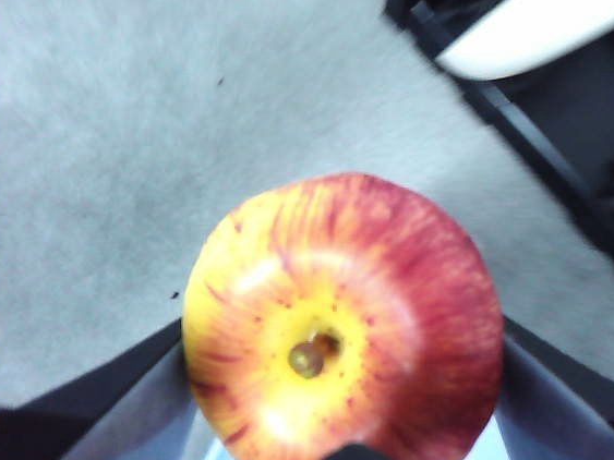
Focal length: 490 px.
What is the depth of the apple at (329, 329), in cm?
9.5
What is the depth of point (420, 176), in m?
0.278
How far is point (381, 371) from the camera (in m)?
0.087
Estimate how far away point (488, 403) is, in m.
0.092
